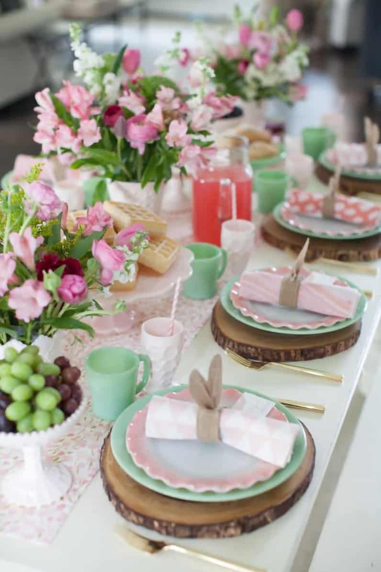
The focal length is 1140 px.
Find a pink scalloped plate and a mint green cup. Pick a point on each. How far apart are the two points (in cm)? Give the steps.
Pink scalloped plate: at (196, 456), depth ≈ 156.2 cm
Mint green cup: at (114, 379), depth ≈ 165.5 cm
Gap across the image ≈ 15.4 cm
Depth gap = 165.5 − 156.2 = 9.3 cm
Straight-line distance = √(gap across the image² + depth gap²) = √(15.4² + 9.3²) = 18.0 cm
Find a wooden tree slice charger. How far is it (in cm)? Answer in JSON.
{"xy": [201, 513], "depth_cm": 149.5}
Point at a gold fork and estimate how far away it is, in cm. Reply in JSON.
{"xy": [281, 365], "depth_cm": 185.9}
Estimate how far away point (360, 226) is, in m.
2.36
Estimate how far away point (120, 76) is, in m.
2.24
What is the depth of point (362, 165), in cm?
279.7
